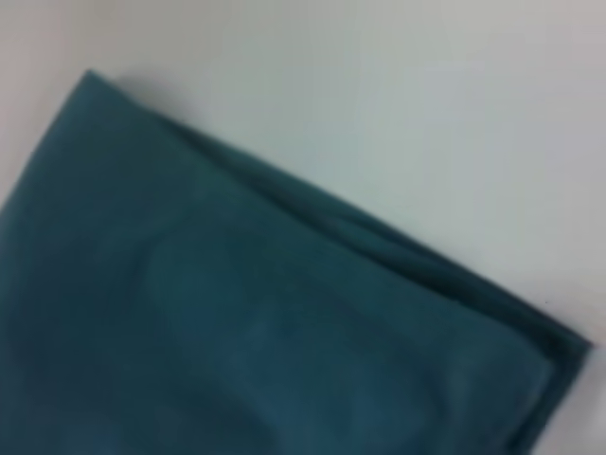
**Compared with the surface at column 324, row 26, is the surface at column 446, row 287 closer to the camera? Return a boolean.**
True

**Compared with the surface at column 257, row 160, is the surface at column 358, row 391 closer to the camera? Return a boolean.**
True

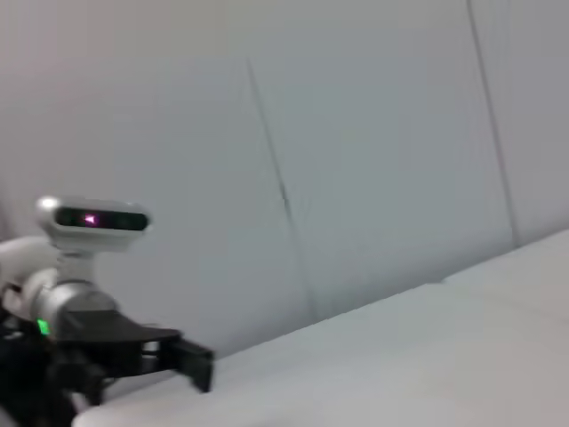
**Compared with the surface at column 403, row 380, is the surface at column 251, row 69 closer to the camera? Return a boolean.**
False

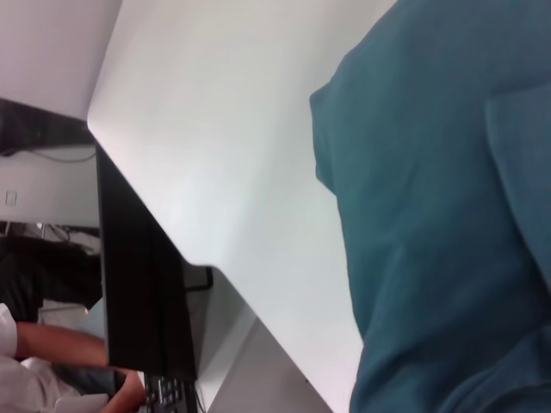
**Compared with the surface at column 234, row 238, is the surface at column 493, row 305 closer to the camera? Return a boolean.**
True

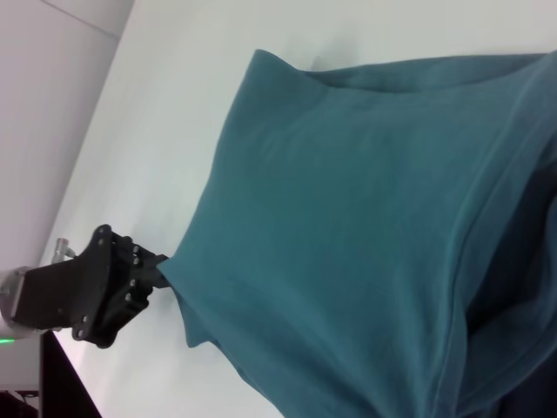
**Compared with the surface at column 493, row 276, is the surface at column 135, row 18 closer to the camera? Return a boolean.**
False

